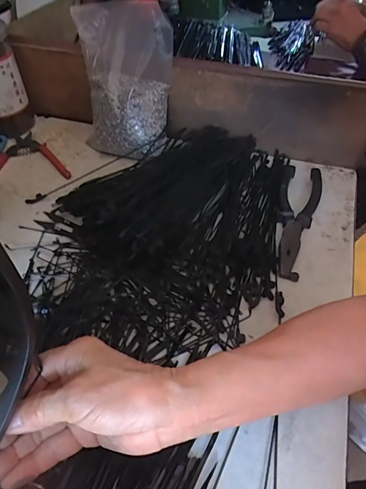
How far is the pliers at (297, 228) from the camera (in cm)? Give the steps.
Opposite edges: (312, 168), (293, 281)
Real size across the line of sight: about 14.0 cm
Size in pixels = sqrt((312 - 293)^2 + (281 - 168)^2) = 115 px
Focal length: about 380 px
Depth = focal length * real size / size in pixels = 380 * 14.0 / 115 = 46.3 cm
